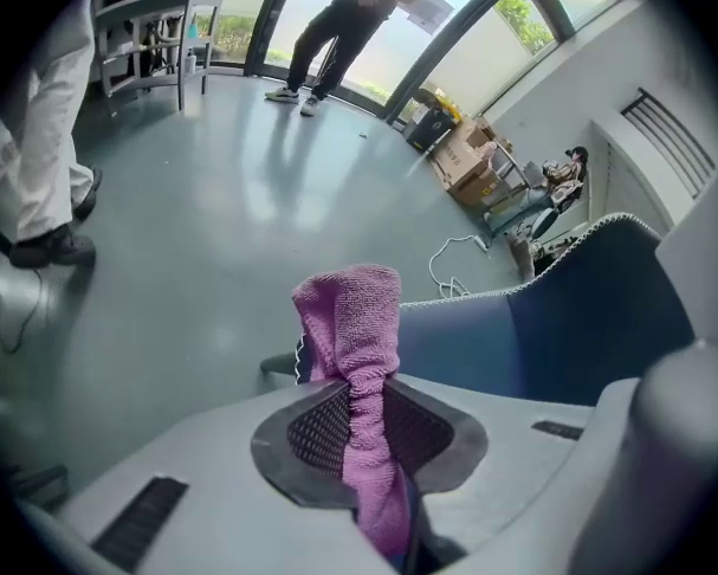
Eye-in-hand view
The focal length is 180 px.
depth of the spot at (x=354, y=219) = 78 centimeters
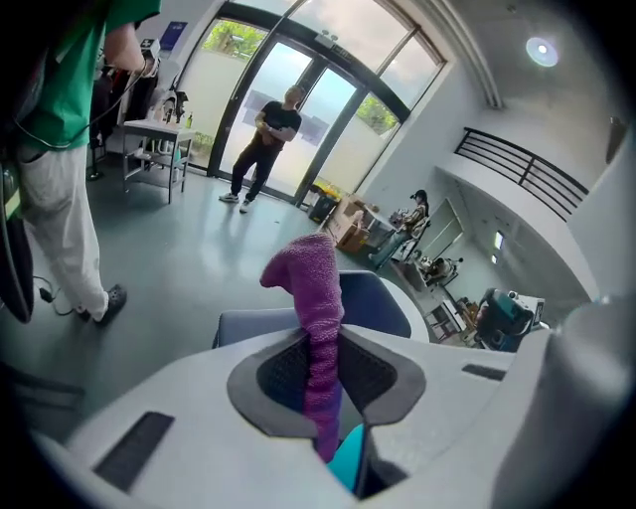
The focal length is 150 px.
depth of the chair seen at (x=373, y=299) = 49 centimeters
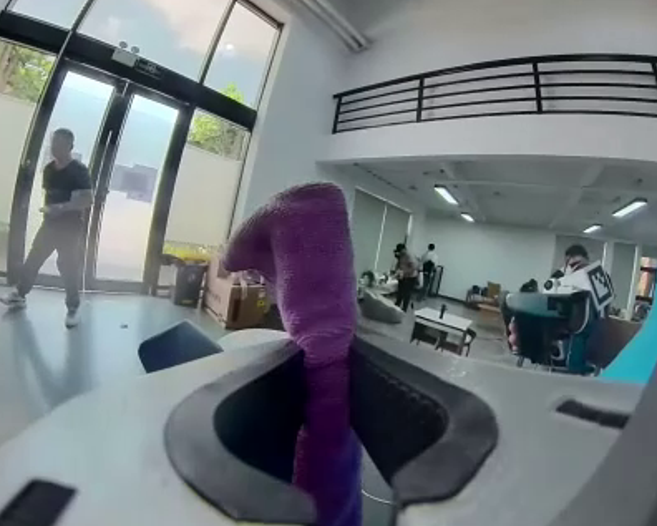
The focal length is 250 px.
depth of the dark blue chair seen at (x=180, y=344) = 78 centimeters
